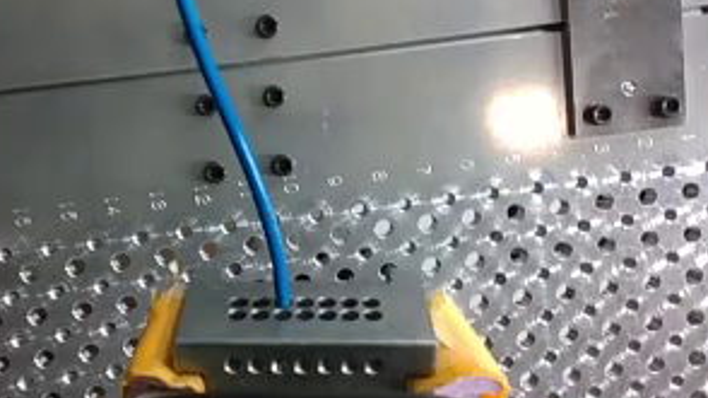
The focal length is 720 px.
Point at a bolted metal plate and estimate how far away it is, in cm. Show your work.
Pixel: (620, 18)
Opposite edges: (565, 21), (680, 14)
Apparent size = √((680 - 565)² + (21 - 14)²) = 115 px
Actual size ≈ 5.0 cm
Distance = focal length × actual size / apparent size = 720 × 5.0 / 115 = 31.3 cm
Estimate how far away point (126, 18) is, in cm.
31.2
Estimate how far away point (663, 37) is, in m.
0.316
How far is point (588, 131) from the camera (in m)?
0.322
